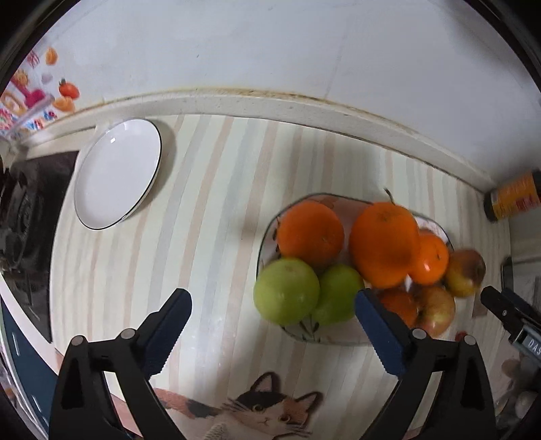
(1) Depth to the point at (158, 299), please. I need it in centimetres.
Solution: 21.5 cm
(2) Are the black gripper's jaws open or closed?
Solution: open
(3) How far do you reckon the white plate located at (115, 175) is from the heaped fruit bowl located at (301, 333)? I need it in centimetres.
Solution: 32.6 cm
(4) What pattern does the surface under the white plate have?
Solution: pale stripes, like wood grain
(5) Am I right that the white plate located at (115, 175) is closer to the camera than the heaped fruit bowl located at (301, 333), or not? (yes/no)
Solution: No
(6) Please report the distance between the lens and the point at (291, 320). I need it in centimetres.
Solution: 15.5 cm
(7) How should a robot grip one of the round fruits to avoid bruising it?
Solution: gently, with light pressure
